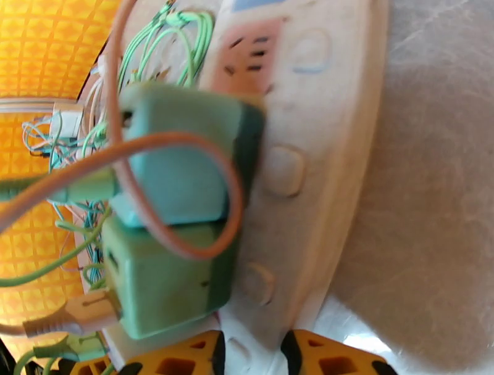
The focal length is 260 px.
- Gripper aimed at the white power strip at (x=311, y=55), within 4 cm? (Y/N)
- N
- how far ahead along the gripper direction is the white power strip at (x=311, y=55)
Answer in cm. Use a full sentence.
- Along the gripper's pointing direction, the white power strip at (x=311, y=55) lies ahead of the fingertips by 3.1 cm.
